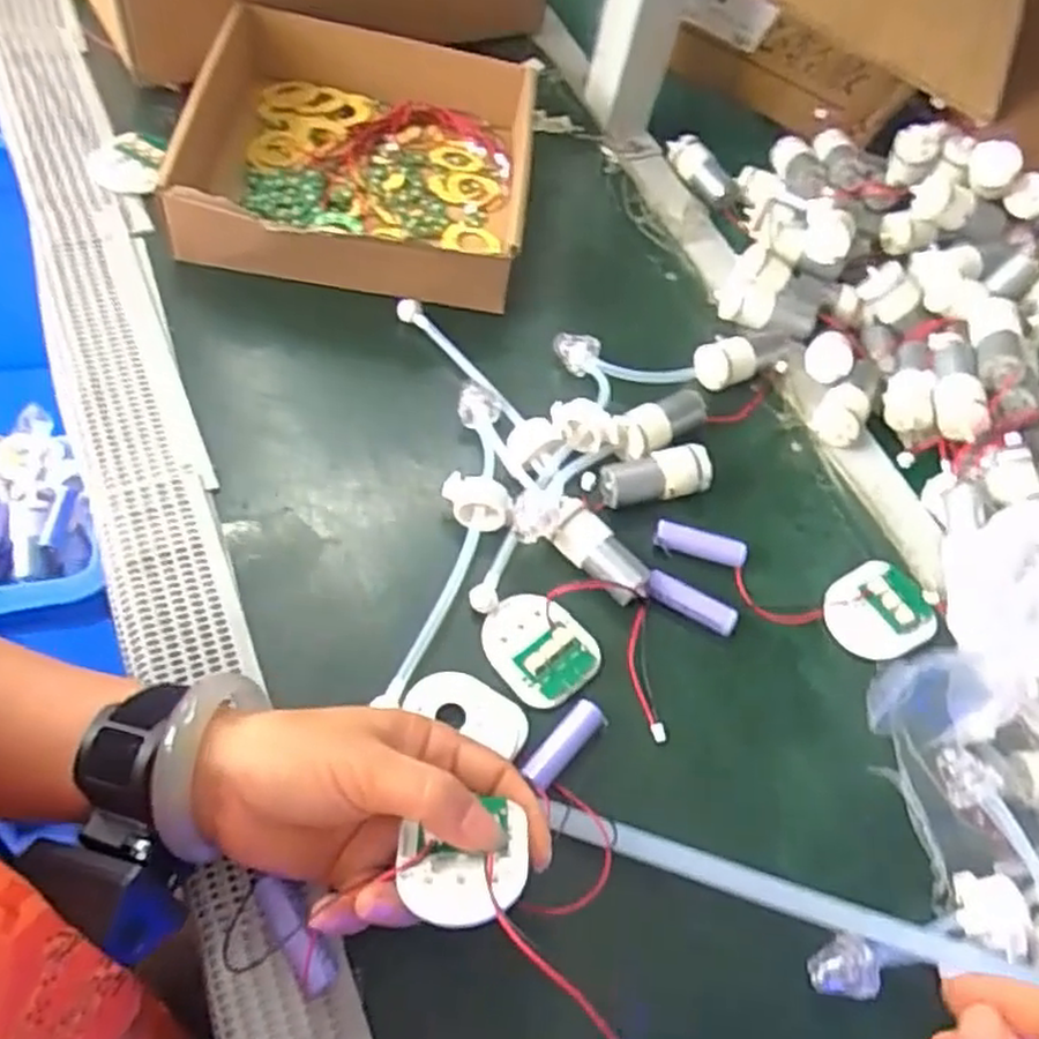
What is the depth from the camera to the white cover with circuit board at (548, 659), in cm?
42.4
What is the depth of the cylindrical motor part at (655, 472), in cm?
48.0
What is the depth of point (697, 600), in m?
0.443
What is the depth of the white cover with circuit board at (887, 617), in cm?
45.9
